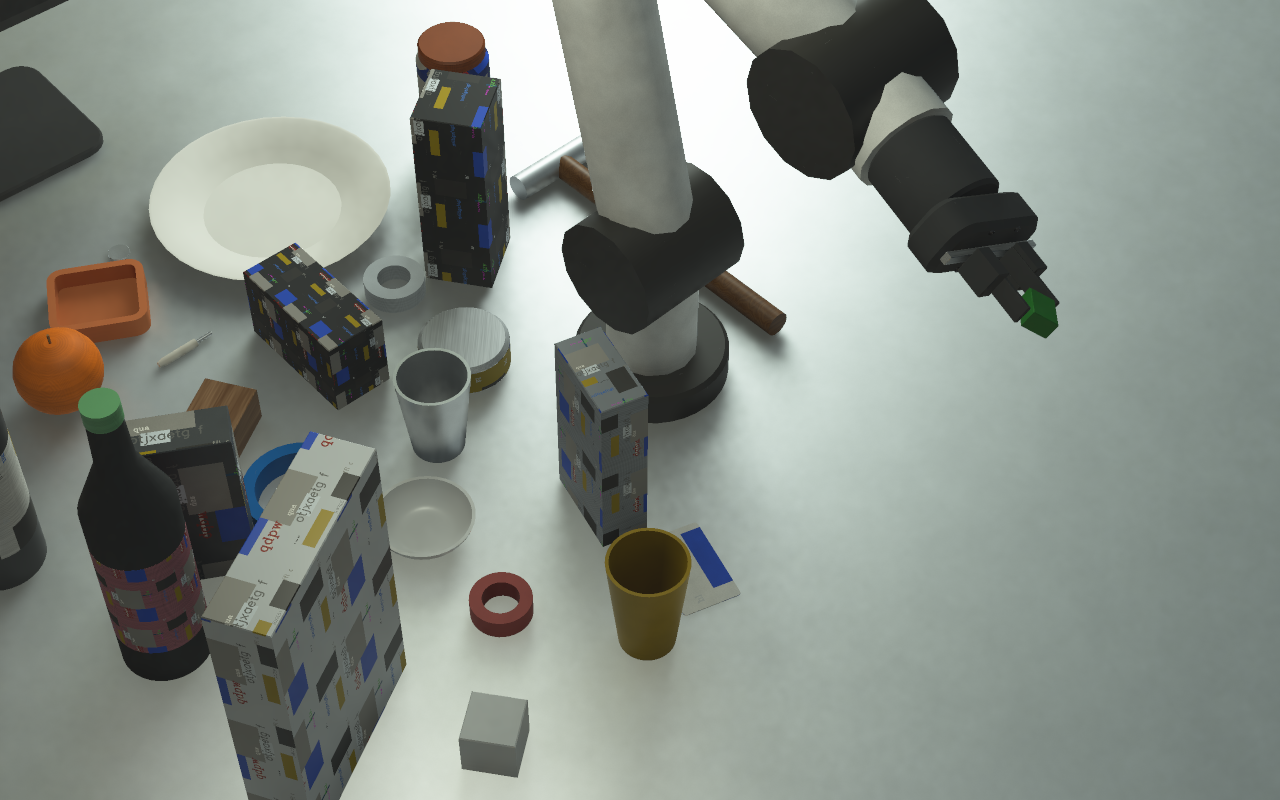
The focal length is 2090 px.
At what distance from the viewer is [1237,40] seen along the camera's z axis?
226.5cm

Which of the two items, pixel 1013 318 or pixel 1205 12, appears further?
pixel 1205 12

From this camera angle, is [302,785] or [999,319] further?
[999,319]

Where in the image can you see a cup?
[647, 573]

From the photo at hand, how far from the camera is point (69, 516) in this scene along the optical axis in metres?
1.823

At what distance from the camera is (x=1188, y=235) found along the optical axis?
2.063 m

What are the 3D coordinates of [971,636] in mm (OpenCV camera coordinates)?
(277, 197, 1742)

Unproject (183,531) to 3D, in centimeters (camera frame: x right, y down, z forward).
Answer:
(-35.4, 10.2, 161.8)

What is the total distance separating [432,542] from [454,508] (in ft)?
0.125

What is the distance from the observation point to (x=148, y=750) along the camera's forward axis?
1666 millimetres

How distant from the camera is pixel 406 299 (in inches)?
77.91

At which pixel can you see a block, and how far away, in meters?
(1039, 313), 1.472 meters

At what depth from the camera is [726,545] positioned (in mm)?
1805

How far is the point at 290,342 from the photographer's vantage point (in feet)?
6.264

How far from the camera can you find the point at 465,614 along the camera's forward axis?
1.755m

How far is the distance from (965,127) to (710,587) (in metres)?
0.655

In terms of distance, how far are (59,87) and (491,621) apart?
855 mm

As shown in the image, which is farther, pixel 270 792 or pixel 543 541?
pixel 543 541

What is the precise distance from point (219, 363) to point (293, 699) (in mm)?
548
